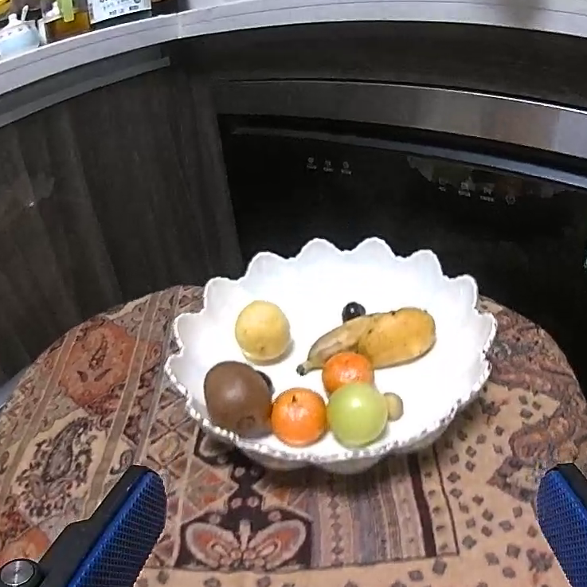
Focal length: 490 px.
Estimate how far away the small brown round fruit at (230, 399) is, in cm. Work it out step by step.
Actual size ≈ 5.3 cm
Edge pixels: (205, 399), (271, 399)
Size in the image = 271 − 205 = 66 px
Distance from the camera = focal length × actual size ÷ size in the image = 490 × 5.3 ÷ 66 = 39.3 cm
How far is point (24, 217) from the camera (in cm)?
51.0
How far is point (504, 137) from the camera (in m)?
0.478
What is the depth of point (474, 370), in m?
0.389
